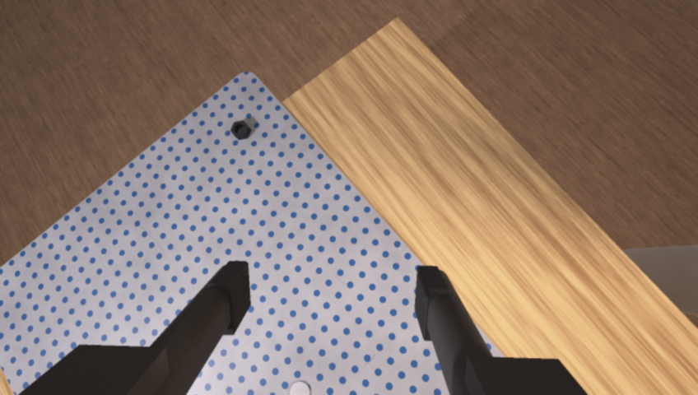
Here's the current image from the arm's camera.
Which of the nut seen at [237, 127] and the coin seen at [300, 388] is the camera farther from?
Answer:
nut
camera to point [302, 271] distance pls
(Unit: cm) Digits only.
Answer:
35.6
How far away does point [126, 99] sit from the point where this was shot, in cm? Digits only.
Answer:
128.2
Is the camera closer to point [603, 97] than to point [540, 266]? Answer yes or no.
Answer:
No
